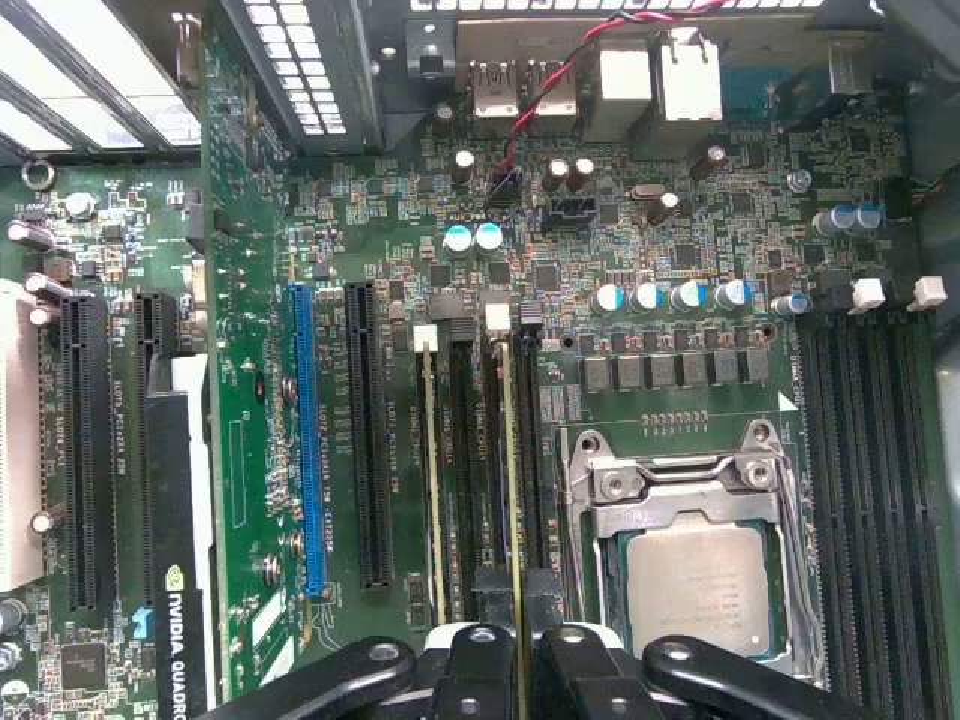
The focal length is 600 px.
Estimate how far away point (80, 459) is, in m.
0.172
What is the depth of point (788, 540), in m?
0.187
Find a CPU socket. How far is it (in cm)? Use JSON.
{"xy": [698, 557], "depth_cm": 18.0}
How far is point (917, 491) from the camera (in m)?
0.192
